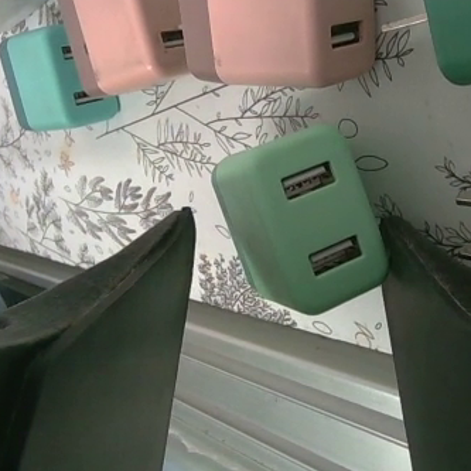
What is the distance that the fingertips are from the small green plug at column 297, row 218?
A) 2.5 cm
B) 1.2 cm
A
